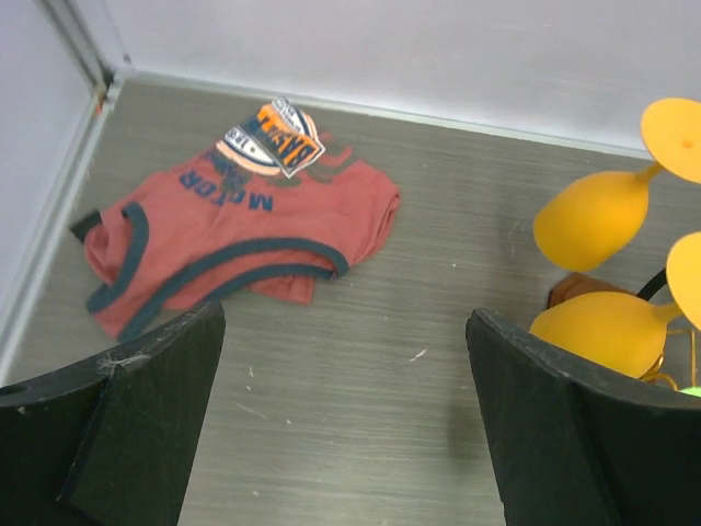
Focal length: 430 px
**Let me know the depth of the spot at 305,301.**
roughly 488 millimeters

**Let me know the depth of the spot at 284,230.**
roughly 492 millimeters

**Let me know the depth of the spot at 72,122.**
roughly 574 millimeters

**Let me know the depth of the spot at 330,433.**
roughly 450 millimeters

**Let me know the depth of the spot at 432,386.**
roughly 478 millimeters

